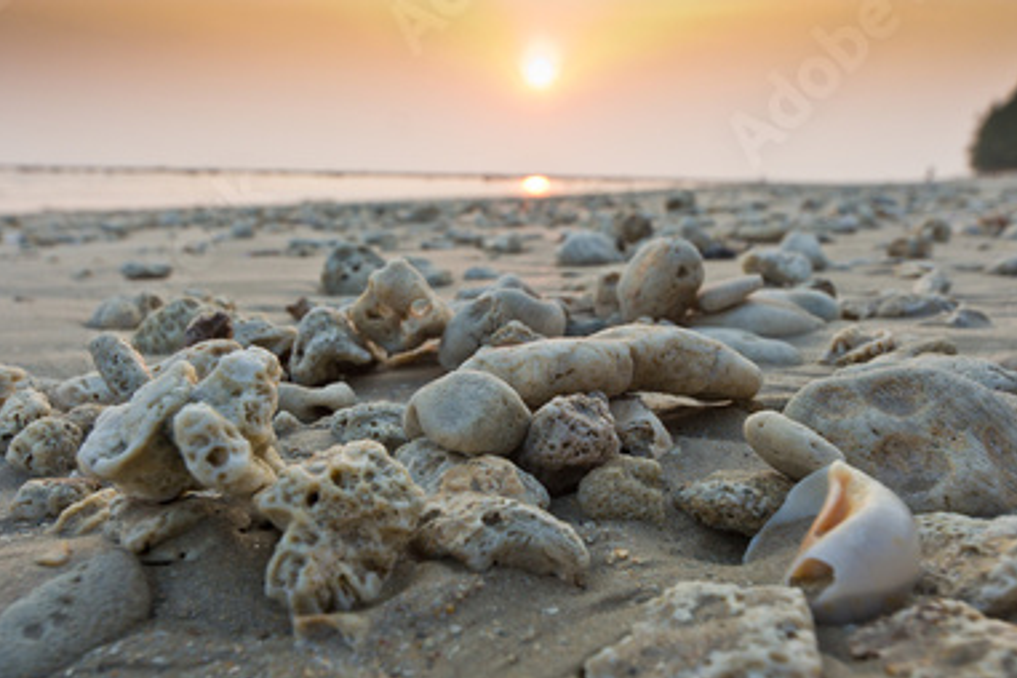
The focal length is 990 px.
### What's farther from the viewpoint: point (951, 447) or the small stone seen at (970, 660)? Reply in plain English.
From the camera's viewpoint, the farther of point (951, 447) and the small stone seen at (970, 660) is point (951, 447).

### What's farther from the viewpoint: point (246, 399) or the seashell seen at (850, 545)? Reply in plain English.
From the camera's viewpoint, the farther of point (246, 399) and the seashell seen at (850, 545) is point (246, 399).

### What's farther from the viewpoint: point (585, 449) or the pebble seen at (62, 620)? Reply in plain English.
From the camera's viewpoint, the farther of point (585, 449) and the pebble seen at (62, 620) is point (585, 449).

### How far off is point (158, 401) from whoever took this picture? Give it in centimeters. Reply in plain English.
Relative to the camera, point (158, 401) sits at a depth of 30.3 cm.

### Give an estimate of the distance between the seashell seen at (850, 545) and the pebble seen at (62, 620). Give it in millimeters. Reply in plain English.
The direct distance between the seashell seen at (850, 545) and the pebble seen at (62, 620) works out to 214 mm.

